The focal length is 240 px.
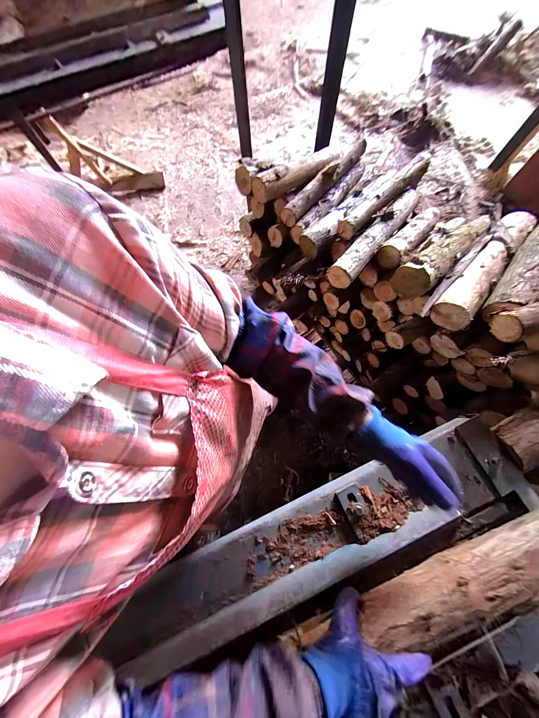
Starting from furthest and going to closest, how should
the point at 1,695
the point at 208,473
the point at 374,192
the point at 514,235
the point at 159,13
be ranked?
the point at 159,13 → the point at 374,192 → the point at 514,235 → the point at 208,473 → the point at 1,695

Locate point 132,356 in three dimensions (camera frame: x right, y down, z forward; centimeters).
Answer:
(-10.5, -0.2, 18.5)

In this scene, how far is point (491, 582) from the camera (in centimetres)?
33.3

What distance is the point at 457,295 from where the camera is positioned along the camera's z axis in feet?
1.974

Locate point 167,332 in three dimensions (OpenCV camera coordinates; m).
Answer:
(-0.087, -0.022, 0.205)

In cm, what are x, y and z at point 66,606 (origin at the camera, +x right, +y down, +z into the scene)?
(-13.6, 16.6, 16.2)

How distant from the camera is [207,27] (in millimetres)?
1094

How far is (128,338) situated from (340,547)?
1.548ft

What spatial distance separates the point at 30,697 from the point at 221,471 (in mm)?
182

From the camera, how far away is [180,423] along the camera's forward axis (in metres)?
0.223

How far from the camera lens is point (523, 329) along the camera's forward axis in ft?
1.416

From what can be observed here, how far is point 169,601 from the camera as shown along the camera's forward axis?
406 millimetres

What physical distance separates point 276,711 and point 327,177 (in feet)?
4.298

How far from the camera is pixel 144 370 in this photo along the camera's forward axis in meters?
0.192

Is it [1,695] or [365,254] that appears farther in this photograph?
[365,254]

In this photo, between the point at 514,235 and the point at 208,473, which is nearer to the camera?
the point at 208,473

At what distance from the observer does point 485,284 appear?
2.031 ft

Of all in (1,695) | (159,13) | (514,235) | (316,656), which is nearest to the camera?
(1,695)

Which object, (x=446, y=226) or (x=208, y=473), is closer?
(x=208, y=473)

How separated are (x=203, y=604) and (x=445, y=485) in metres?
0.427

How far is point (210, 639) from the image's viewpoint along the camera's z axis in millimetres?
376

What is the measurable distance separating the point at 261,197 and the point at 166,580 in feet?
3.677

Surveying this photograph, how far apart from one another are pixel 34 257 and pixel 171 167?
2.815 metres
